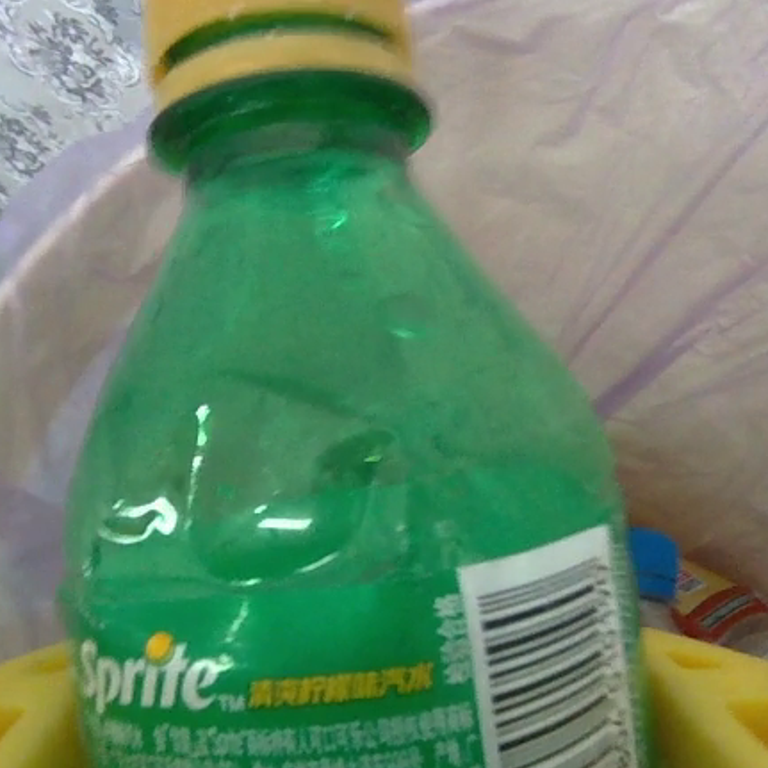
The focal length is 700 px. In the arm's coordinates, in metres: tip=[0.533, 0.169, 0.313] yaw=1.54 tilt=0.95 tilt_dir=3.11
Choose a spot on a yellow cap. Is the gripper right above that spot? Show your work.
Yellow cap: at (277, 0)
Where the gripper would land: (379, 663)
Gap right in the image ≈ -0.010 m
Gap up in the image ≈ 0.059 m
Image right, in the arm's axes = (cos(yaw), sin(yaw)) = (cos(1.54), sin(1.54)) = (0.031, 1.000)
Image up, in the arm's axes = (-sin(yaw), cos(yaw)) = (-1.000, 0.031)
Move = gap right × image right + gap up × image up = -0.010 × (0.031, 1.000) + 0.059 × (-1.000, 0.031) = (-0.059, -0.008) m
Goal = tip + move = (0.533, 0.169) + (-0.059, -0.008) = (0.474, 0.161) m
Length of the move = √((-0.059)² + (-0.008)²) = 0.060 m
Lined up (within 0.02 m)? 0.060 ≥ 0.02, so no
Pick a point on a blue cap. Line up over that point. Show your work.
Blue cap: at (654, 560)
Where the gripper would land: (379, 663)
Gap right in the image ≈ 0.088 m
Gap up in the image ≈ 0.047 m
Image right, in the arm's axes = (cos(yaw), sin(yaw)) = (cos(1.54), sin(1.54)) = (0.031, 1.000)
Image up, in the arm's axes = (-sin(yaw), cos(yaw)) = (-1.000, 0.031)
Move = gap right × image right + gap up × image up = 0.088 × (0.031, 1.000) + 0.047 × (-1.000, 0.031) = (-0.044, 0.089) m
Goal = tip + move = (0.533, 0.169) + (-0.044, 0.089) = (0.489, 0.258) m
Length of the move = √((-0.044)² + 0.089²) = 0.099 m
Lined up already (within 0.02 m)? 0.099 ≥ 0.02, so no
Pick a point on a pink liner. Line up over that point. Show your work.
Pink liner: at (761, 239)
Where the gripper would land: (379, 663)
Gap right in the image ≈ 0.101 m
Gap up in the image ≈ 0.107 m
Image right, in the arm's axes = (cos(yaw), sin(yaw)) = (cos(1.54), sin(1.54)) = (0.031, 1.000)
Image up, in the arm's axes = (-sin(yaw), cos(yaw)) = (-1.000, 0.031)
Move = gap right × image right + gap up × image up = 0.101 × (0.031, 1.000) + 0.107 × (-1.000, 0.031) = (-0.104, 0.104) m
Goal = tip + move = (0.533, 0.169) + (-0.104, 0.104) = (0.429, 0.273) m
Length of the move = √((-0.104)² + 0.104²) = 0.147 m
Lined up already (within 0.02 m)? 0.147 ≥ 0.02, so no
